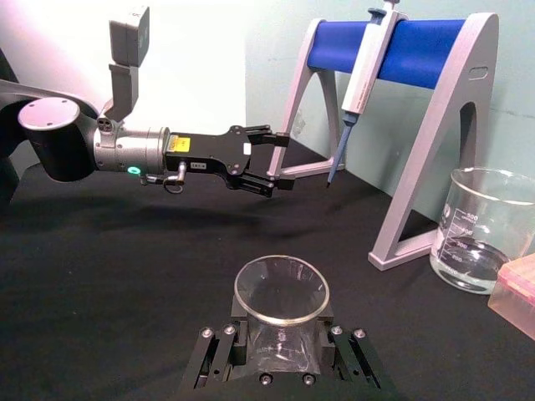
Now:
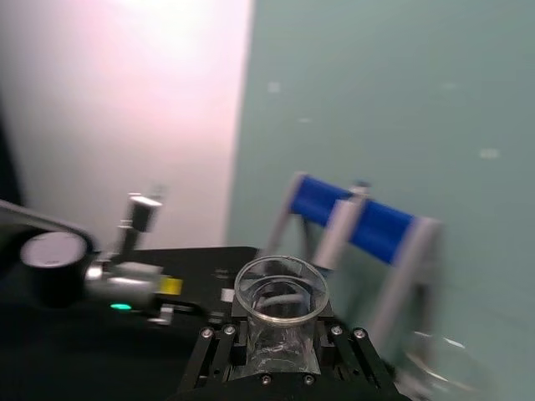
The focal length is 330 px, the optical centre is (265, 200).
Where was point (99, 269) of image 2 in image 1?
[98, 130]
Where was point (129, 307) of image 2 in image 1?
[141, 170]
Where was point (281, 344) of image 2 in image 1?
moved
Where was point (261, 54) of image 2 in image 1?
out of view
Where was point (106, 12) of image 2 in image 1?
out of view
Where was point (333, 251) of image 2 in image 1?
[360, 90]
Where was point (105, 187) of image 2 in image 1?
hidden
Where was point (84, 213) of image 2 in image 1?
hidden
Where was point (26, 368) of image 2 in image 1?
[60, 243]
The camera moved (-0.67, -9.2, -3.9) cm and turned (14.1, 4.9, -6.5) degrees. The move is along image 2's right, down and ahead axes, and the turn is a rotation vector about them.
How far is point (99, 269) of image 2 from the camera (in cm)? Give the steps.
In image 1: (98, 130)
Lens distortion: small
With the camera's turn undone = (98, 130) rotated by (-14.1, -4.9, 6.5) degrees = (71, 190)
Shift in y = 190 - 269 = -79 px
Pixels from centre = 190 - 200 = -10 px
Depth = (focal length * move down - pixels from centre * move ahead) / shift = (330 * (-9.2) - (-10) * (-3.9)) / (-79) = (-3036 - 39) / (-79) = -3075 / (-79) = 38.9 cm
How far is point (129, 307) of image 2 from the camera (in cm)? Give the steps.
In image 1: (141, 170)
Lens distortion: small
With the camera's turn undone = (141, 170) rotated by (-14.1, -4.9, 6.5) degrees = (107, 236)
Shift in y = 236 - 307 = -71 px
Pixels from centre = 236 - 200 = 36 px
Depth = (focal length * move down - pixels from centre * move ahead) / shift = (330 * (-9.2) - 36 * (-3.9)) / (-71) = (-3036 - (-140.4)) / (-71) = -2895.6 / (-71) = 40.8 cm
